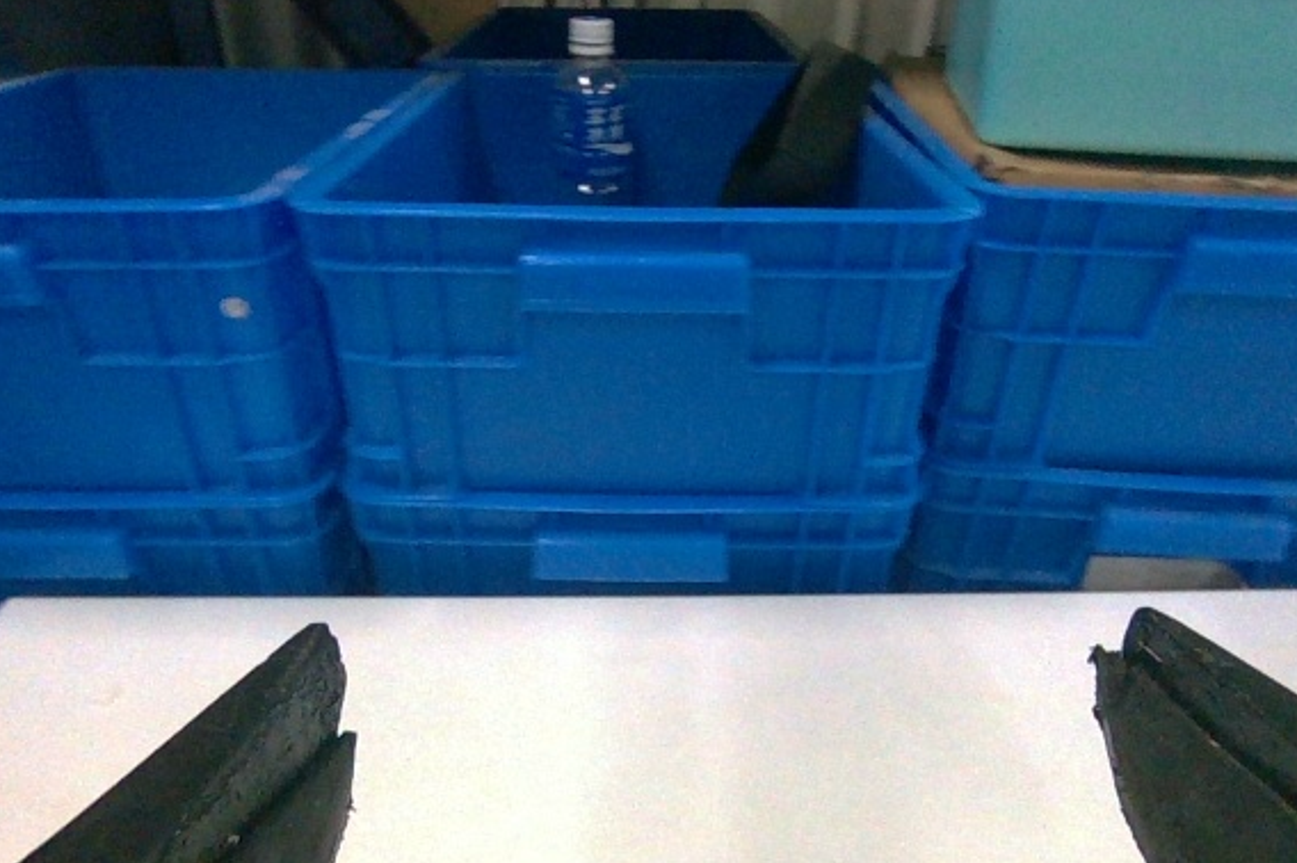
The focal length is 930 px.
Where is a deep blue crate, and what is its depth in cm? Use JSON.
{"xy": [672, 343], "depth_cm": 44.1}
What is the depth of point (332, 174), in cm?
45.8
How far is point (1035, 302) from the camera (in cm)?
47.4
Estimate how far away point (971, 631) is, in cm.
47.9
